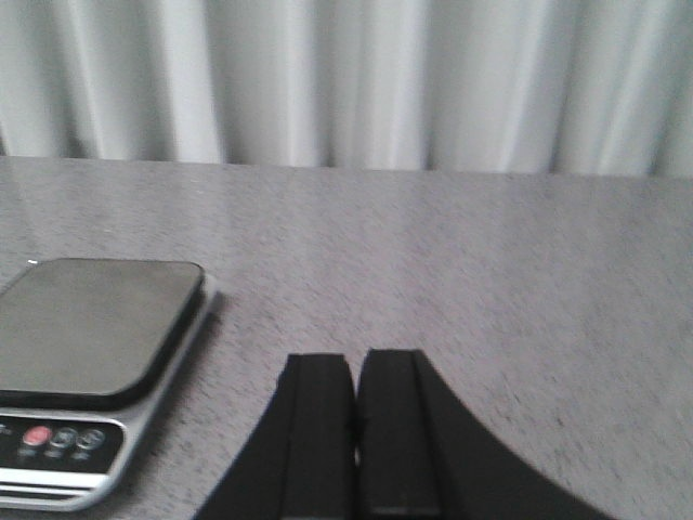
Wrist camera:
Q: Tell me the depth offset from pixel column 682, row 442 to pixel column 311, row 62. [m]
A: 0.328 m
Q: Can you tell how far pixel column 636, row 43 is from the camera? [m]
A: 0.612 m
Q: Could you check which is nearer to the camera, pixel column 446, row 178 or pixel column 463, row 479?
A: Pixel column 463, row 479
Q: Please report the distance between the lens and pixel column 275, row 72. [m]
A: 0.669 m
Q: What's the distance to pixel column 610, row 67 from the camera position? [m]
A: 0.635 m
Q: What's the spatial distance between pixel column 275, row 72 and pixel column 446, row 178? [m]
A: 0.251 m
